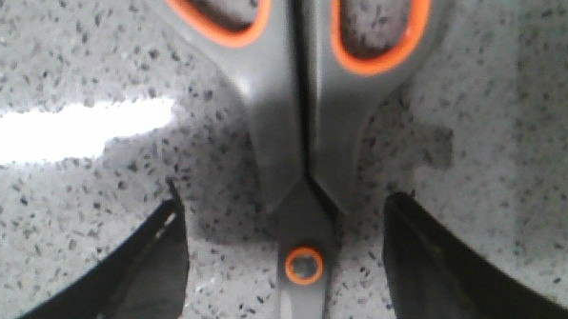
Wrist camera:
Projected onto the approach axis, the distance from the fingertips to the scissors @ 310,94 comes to 1.4 centimeters.
